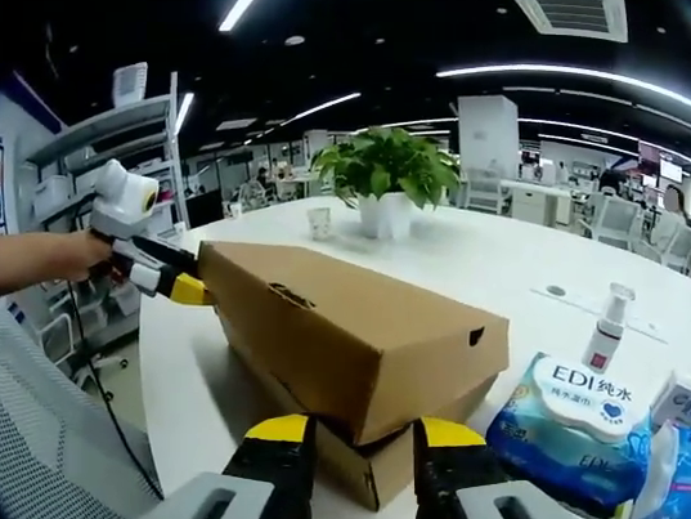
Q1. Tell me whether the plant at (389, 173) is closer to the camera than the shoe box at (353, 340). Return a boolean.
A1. False

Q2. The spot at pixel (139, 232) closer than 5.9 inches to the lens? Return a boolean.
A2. False

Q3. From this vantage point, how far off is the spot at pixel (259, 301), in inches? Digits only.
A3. 5.9

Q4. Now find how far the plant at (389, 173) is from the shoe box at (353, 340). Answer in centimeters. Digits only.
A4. 58.1

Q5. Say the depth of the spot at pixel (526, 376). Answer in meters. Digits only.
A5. 0.165

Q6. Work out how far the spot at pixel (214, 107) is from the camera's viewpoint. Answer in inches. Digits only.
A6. 165.2

